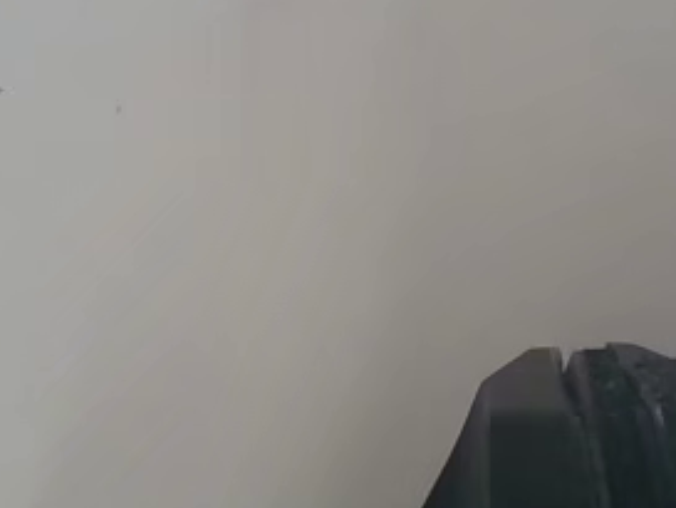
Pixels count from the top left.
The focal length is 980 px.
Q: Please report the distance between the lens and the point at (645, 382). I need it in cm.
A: About 7 cm from the camera.
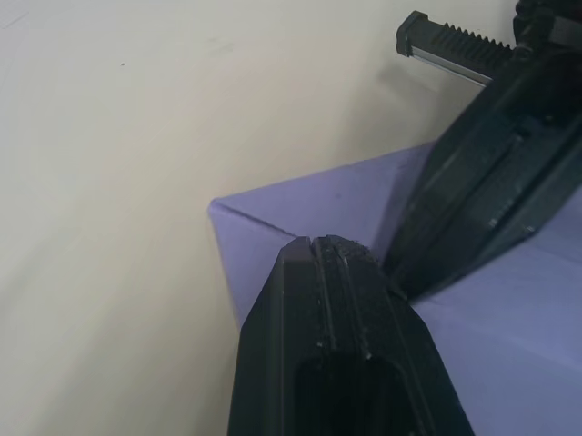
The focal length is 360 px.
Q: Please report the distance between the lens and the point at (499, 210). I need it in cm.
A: About 7 cm from the camera.
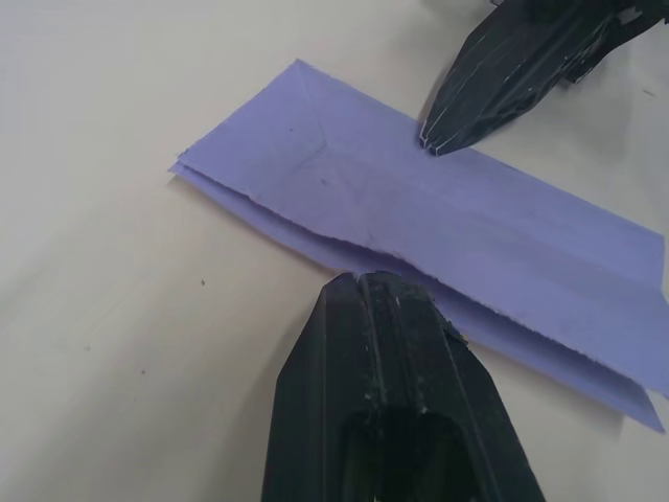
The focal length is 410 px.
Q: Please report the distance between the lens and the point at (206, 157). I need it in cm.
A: About 11 cm from the camera.
